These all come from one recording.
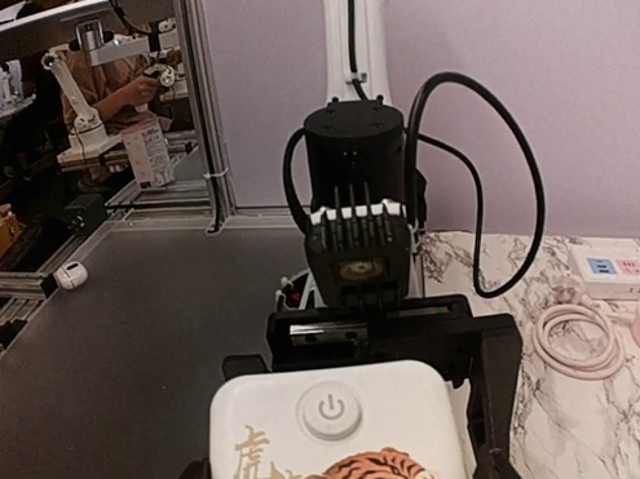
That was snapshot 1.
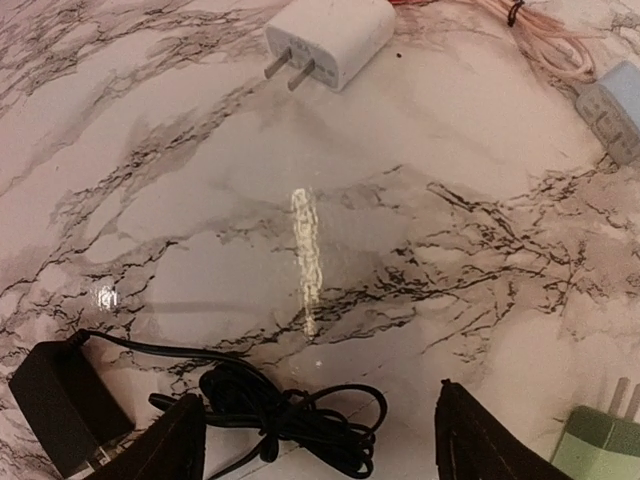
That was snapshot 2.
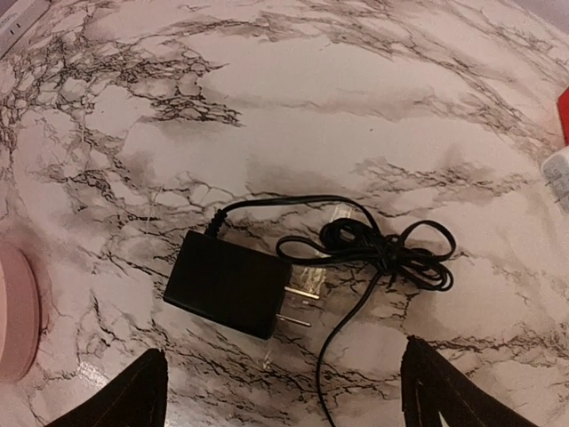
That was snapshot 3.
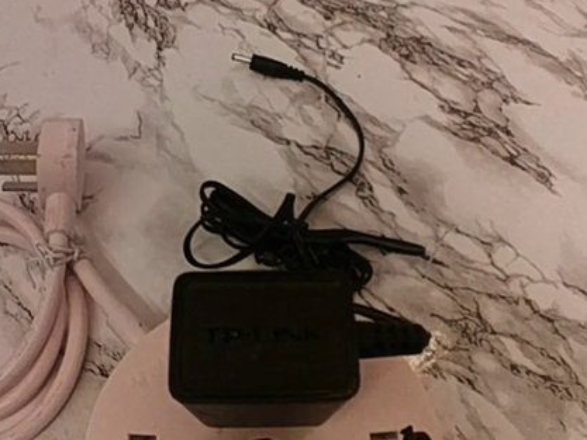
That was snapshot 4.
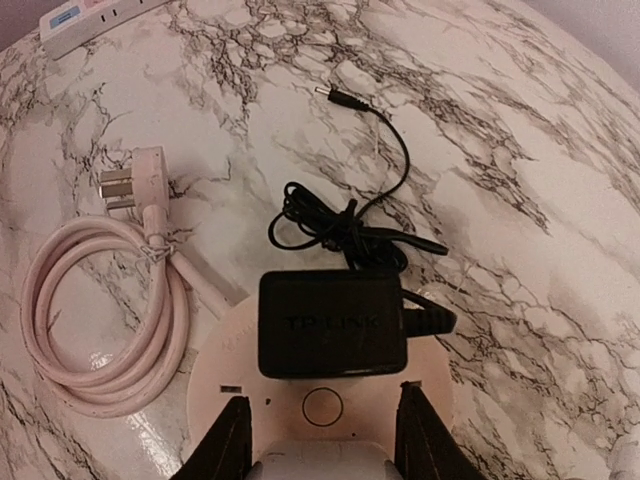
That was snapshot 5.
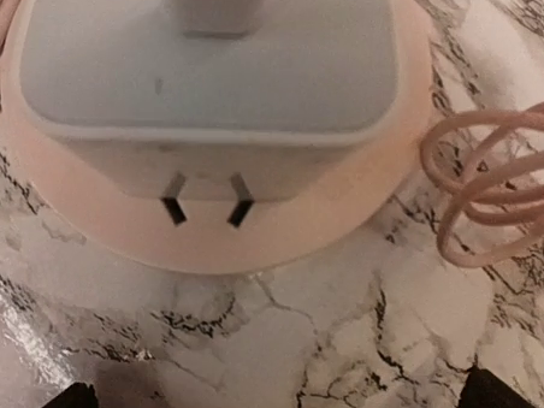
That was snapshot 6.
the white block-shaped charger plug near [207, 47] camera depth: 1.5 inches.
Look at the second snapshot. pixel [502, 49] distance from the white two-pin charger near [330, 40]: 3.9 inches.
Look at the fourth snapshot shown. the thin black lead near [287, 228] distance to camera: 6.7 inches.
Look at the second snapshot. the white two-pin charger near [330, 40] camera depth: 4.7 inches.
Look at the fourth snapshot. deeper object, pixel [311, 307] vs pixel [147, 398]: Pixel [147, 398].
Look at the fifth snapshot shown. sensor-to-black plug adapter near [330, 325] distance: 3.3 inches.
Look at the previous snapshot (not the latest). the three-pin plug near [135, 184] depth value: 5.8 inches.
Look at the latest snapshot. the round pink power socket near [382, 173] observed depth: 3.3 inches.
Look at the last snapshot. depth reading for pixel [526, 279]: 4.7 inches.
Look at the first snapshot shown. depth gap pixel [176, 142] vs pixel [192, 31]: 19.6 inches.
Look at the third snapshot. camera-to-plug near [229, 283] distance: 4.9 inches.
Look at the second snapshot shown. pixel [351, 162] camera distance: 5.3 inches.
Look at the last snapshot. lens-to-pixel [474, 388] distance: 3.5 inches.
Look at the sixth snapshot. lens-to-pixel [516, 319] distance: 4.6 inches.
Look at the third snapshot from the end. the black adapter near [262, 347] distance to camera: 3.4 inches.
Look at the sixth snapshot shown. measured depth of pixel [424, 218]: 4.6 inches.
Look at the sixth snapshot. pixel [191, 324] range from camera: 4.1 inches.
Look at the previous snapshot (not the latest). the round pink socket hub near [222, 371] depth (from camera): 4.5 inches.
